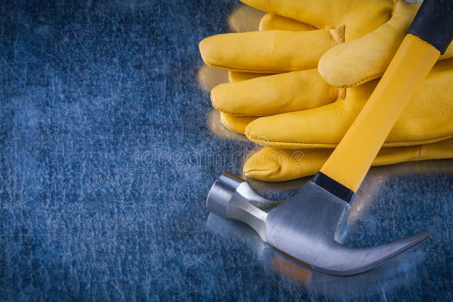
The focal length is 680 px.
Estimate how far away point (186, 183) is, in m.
0.466
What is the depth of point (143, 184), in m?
0.465
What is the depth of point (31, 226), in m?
0.453
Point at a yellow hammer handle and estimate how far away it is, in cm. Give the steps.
Pixel: (380, 112)
Edges: (337, 181), (426, 42)
Span in the image = √((426 − 337)² + (181 − 42)²) = 165 px
Actual span ≈ 10.0 cm
Depth = focal length × actual span ÷ span in the image = 680 × 10.0 ÷ 165 = 41.2 cm
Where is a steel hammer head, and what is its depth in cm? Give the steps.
Pixel: (303, 227)
Edges: (209, 193), (389, 257)
Span in the image = √((389 − 209)² + (257 − 193)²) = 191 px
Actual span ≈ 11.6 cm
Depth = focal length × actual span ÷ span in the image = 680 × 11.6 ÷ 191 = 41.3 cm
